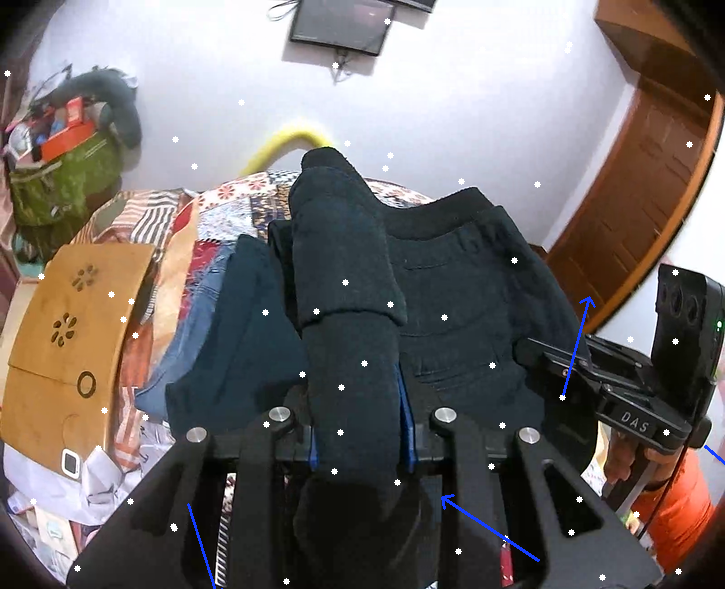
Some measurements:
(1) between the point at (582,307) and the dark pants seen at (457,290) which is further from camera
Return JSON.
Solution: {"result": "point at (582,307)"}
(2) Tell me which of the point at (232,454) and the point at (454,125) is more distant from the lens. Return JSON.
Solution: {"result": "point at (454,125)"}
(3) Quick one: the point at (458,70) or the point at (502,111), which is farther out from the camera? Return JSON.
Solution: {"result": "point at (502,111)"}
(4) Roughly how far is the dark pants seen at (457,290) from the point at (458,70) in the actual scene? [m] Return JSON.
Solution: {"result_m": 1.42}
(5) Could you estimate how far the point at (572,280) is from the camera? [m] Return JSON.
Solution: {"result_m": 1.75}
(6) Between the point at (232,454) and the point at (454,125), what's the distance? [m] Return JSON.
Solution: {"result_m": 1.60}
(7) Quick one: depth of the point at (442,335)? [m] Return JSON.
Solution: {"result_m": 0.18}
